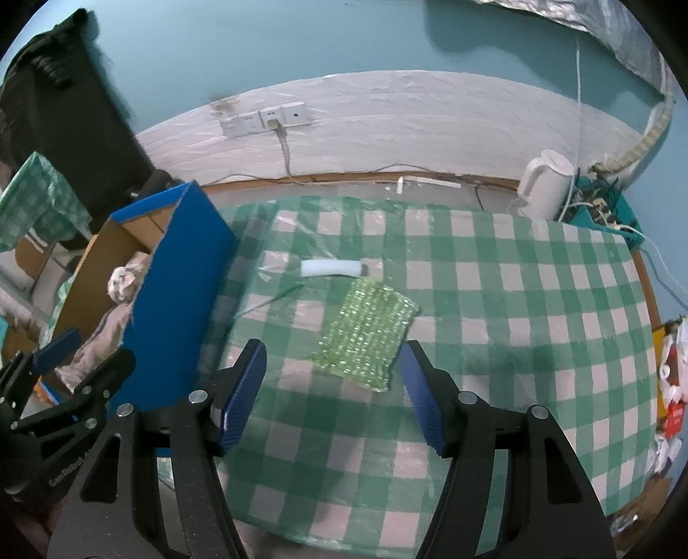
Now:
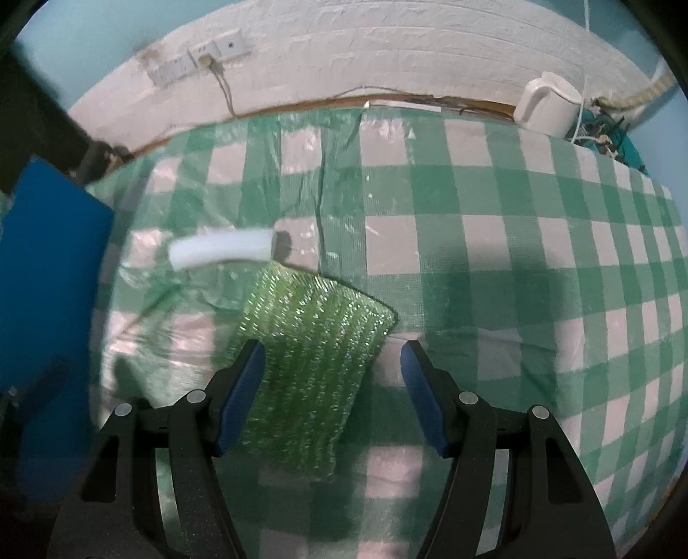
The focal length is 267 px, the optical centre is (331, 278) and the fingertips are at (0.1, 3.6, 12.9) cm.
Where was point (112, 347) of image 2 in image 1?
[246, 316]
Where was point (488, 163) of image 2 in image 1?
[472, 236]
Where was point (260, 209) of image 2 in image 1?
[351, 251]
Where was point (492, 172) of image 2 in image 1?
[475, 240]
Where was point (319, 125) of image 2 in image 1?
[384, 209]
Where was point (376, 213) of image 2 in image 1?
[412, 259]
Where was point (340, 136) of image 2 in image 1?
[395, 217]
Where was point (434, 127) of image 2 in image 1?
[445, 215]
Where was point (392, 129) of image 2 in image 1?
[422, 215]
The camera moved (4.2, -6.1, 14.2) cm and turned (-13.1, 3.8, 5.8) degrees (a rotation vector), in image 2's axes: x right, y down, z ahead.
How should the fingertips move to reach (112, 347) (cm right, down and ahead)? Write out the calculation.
Same point in image 1: (246, 316)
Lens distortion: too large to triangulate
Estimated depth: about 13.5 cm
Right of the camera: about -15.5 cm
Down from the camera: about 4.8 cm
Offset = (right, down, depth) - fingertips = (-15.5, 4.8, 13.5) - (0.1, 3.6, 12.9) = (-15.6, 1.2, 0.6) cm
Between the fingers? no
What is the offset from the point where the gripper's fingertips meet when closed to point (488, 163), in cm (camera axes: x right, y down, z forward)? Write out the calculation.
Same point in image 1: (472, 236)
Lens distortion: too large to triangulate
Estimated depth: about 14.4 cm
Right of the camera: about 10.5 cm
Down from the camera: about -7.7 cm
Offset = (right, down, depth) - fingertips = (10.5, -7.7, 14.4) - (0.1, 3.6, 12.9) = (10.4, -11.3, 1.5) cm
Between the fingers? no
